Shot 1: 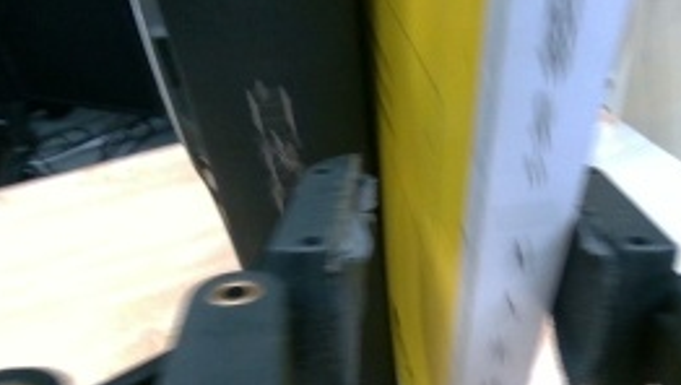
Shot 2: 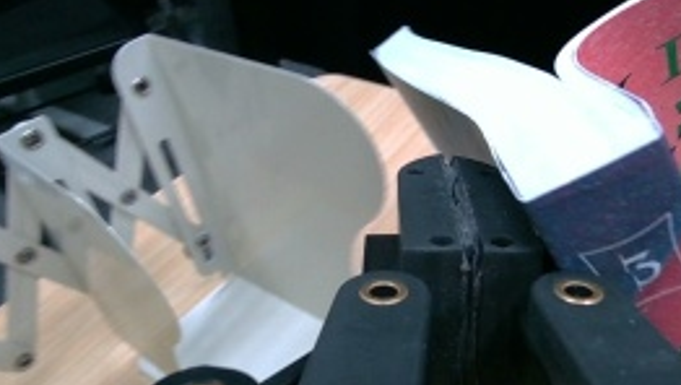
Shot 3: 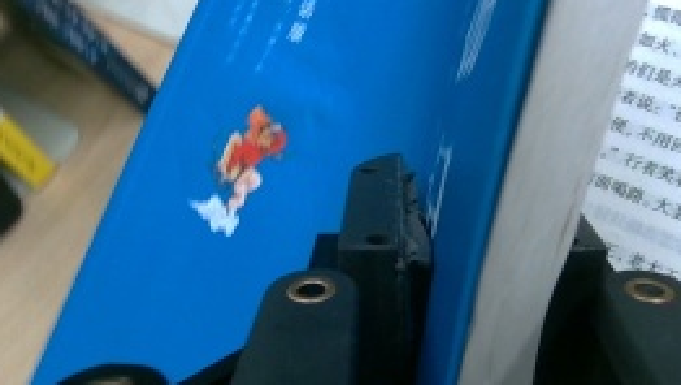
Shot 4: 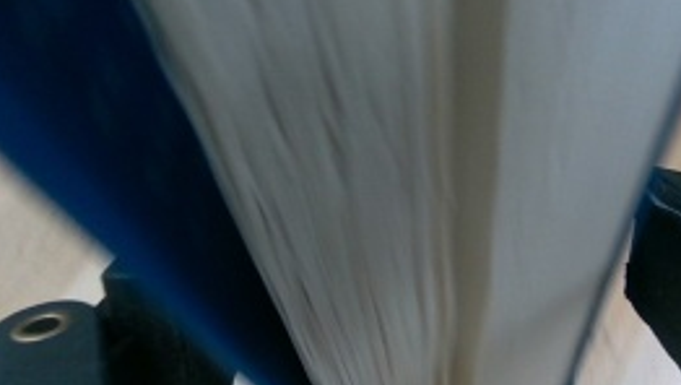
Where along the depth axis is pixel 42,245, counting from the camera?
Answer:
Somewhere near 20.8 centimetres.
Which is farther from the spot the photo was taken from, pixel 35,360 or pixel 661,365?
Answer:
Pixel 661,365 is farther.
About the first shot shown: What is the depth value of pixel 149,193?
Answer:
Roughly 35.6 centimetres.
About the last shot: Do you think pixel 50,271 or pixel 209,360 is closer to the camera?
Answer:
Pixel 209,360, I think.
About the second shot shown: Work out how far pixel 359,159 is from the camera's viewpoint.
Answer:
The depth is 24.3 centimetres.
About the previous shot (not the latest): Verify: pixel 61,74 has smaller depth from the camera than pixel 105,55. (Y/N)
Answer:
N
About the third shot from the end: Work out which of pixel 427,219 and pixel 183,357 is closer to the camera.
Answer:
Pretty sure it's pixel 427,219.
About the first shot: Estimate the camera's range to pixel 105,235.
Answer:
Maybe 32.7 centimetres.
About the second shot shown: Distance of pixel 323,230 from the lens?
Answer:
Roughly 29.1 centimetres from the viewpoint.
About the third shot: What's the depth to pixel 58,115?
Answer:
About 33.0 centimetres from the camera.
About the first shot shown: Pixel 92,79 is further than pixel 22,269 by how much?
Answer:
I'd say 138.2 centimetres.
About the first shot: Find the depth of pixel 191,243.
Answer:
Maybe 31.0 centimetres.
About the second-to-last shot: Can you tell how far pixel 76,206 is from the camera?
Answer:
28.7 centimetres from the camera.
